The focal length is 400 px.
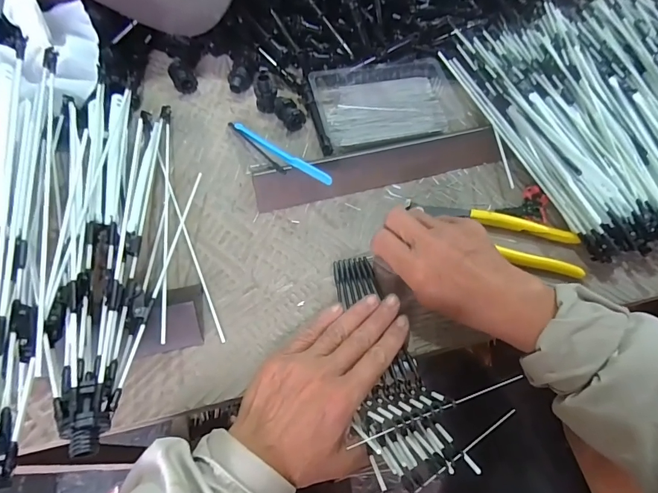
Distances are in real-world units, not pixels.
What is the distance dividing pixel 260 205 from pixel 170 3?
240 mm

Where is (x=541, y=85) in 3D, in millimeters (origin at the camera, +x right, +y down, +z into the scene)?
(222, -168, 403)

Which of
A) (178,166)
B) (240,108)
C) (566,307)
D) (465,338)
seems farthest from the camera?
(240,108)

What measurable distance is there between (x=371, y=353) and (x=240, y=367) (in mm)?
99

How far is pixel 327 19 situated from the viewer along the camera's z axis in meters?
0.468

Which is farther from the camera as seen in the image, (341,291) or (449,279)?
(341,291)

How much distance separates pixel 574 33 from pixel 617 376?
1.218 feet

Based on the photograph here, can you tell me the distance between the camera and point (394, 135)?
16.37 inches

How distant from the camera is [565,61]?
404 millimetres

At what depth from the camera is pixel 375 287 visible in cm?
33.8

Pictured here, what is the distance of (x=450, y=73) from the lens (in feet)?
1.409

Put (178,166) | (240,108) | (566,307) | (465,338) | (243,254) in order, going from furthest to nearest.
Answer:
(240,108), (178,166), (243,254), (465,338), (566,307)

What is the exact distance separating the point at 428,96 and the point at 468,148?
84mm

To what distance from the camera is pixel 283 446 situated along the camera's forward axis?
0.257 metres

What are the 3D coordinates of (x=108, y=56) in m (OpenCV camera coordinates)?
(-0.228, -0.198, 0.445)

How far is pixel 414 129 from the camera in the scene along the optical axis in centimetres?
42.0

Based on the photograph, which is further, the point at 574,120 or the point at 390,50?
the point at 390,50

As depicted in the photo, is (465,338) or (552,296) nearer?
(552,296)

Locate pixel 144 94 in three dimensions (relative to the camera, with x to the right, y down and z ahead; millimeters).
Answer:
(-197, -163, 455)

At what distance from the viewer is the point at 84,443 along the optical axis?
22.8 cm

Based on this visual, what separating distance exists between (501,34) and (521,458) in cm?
49.8

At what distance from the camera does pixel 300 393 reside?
0.880 ft

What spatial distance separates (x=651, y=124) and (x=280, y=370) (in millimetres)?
408
